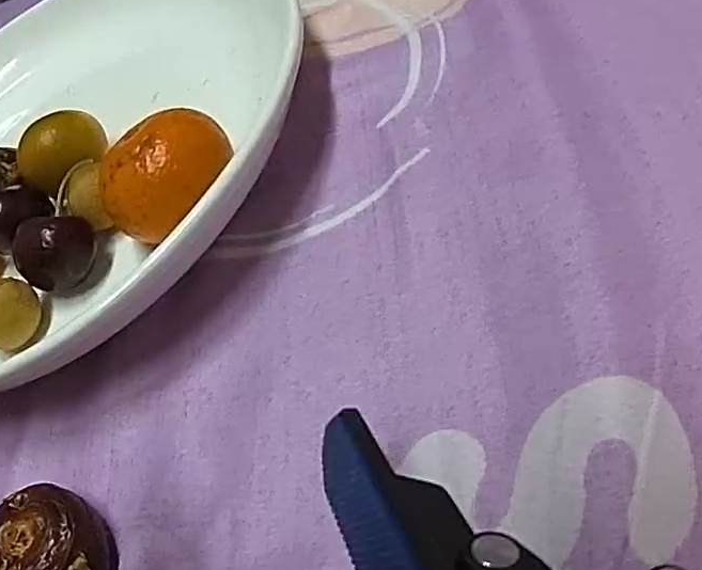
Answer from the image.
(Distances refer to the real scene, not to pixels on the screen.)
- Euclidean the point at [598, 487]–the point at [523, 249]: 0.07 m
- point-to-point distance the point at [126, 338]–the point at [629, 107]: 0.18 m
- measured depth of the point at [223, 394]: 0.18 m
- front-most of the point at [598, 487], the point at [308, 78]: the point at [598, 487]
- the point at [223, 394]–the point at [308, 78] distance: 0.13 m
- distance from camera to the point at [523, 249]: 0.18 m
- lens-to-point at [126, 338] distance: 0.21 m
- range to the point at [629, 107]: 0.19 m
